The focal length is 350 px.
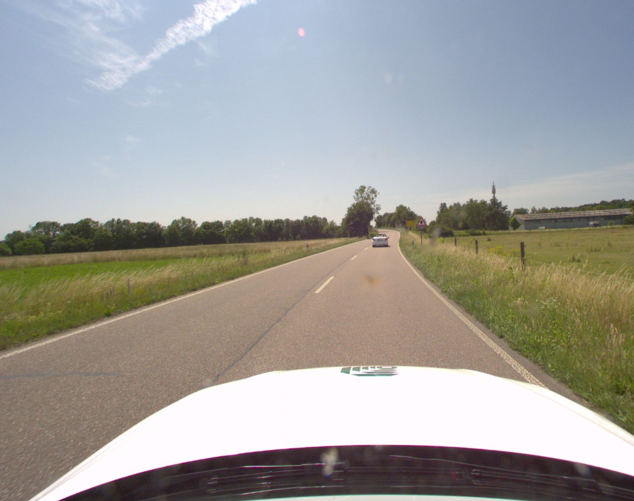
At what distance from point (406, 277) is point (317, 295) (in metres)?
4.30

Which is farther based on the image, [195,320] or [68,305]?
[68,305]

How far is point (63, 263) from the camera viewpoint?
44.8m

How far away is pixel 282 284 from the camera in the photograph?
11222 millimetres

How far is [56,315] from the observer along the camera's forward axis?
7.49 metres

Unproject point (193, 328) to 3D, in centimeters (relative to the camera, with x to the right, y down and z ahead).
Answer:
(-201, 129, 626)

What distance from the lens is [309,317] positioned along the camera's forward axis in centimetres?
664

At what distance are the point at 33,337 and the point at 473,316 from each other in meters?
7.16

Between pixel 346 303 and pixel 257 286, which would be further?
pixel 257 286

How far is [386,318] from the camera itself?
6420 millimetres

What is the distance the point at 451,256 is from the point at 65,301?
48.8 ft

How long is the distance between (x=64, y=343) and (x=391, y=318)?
5040mm

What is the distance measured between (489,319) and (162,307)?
681 cm

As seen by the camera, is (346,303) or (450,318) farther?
(346,303)

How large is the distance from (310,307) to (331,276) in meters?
5.52

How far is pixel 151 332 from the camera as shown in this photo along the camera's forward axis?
609 centimetres

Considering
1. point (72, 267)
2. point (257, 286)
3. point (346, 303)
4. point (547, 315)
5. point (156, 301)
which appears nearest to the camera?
point (547, 315)

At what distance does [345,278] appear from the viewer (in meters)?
12.4

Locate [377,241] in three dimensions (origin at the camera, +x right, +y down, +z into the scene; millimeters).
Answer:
(6526, -890, 35766)

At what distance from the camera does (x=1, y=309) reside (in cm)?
835

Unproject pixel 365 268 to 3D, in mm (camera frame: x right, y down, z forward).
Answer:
(2309, 800, 15811)

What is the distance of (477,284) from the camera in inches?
312

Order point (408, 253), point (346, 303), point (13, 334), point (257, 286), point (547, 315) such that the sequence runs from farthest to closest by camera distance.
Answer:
point (408, 253) → point (257, 286) → point (346, 303) → point (13, 334) → point (547, 315)
